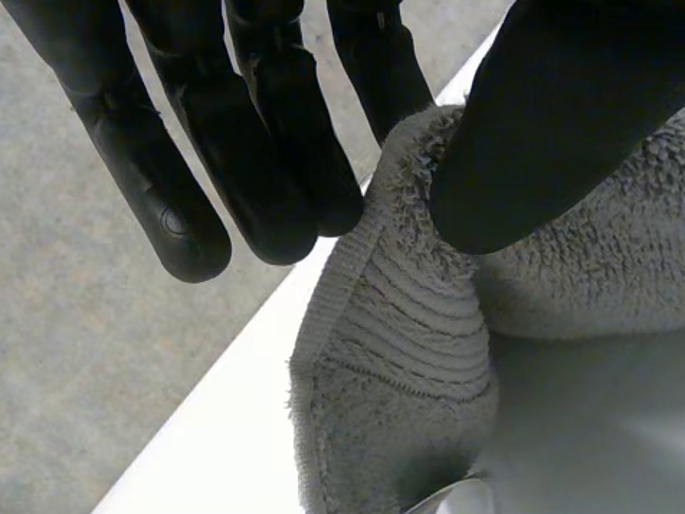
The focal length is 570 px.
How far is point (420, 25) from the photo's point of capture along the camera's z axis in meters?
0.775

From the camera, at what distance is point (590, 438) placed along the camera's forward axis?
22.1 centimetres

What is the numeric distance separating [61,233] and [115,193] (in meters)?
0.077

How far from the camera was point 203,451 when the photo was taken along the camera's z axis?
0.537 metres

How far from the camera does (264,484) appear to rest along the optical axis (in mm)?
400

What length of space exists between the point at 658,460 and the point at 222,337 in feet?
1.951

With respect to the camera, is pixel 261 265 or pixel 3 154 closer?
pixel 3 154

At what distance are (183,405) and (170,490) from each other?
17.7cm

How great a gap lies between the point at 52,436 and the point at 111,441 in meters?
0.067

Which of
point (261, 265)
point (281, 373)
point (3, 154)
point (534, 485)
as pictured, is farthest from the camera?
point (261, 265)

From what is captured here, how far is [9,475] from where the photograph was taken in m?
0.660

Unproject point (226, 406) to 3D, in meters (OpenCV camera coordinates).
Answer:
(-0.118, 0.153, 0.574)

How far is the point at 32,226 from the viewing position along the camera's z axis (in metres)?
0.644

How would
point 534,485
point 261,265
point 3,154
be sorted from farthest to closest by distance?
point 261,265 > point 3,154 > point 534,485

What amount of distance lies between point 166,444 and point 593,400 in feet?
1.775

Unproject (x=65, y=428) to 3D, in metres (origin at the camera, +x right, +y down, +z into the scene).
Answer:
(-0.335, 0.208, 0.676)

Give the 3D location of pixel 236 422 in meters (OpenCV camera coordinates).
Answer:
(-0.098, 0.154, 0.520)

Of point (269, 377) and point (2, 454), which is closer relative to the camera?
point (269, 377)

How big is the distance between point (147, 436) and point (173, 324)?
0.483 feet

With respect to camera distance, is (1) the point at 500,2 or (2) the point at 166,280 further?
(1) the point at 500,2

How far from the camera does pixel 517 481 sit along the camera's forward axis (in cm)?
23.3

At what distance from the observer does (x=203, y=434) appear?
0.570 meters

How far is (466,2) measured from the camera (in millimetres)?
794
